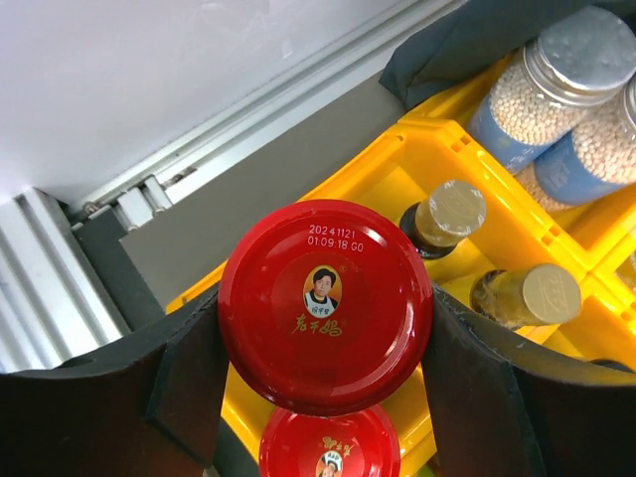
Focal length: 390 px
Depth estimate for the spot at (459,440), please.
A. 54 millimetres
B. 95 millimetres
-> B
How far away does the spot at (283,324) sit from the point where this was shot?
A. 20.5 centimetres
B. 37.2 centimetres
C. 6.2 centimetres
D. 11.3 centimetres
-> D
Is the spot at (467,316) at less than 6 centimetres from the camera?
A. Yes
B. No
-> B
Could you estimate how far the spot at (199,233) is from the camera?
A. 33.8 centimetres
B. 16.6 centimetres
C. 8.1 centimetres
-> A
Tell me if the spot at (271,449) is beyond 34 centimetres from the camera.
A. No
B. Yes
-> A
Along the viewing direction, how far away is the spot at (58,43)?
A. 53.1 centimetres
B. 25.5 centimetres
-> B
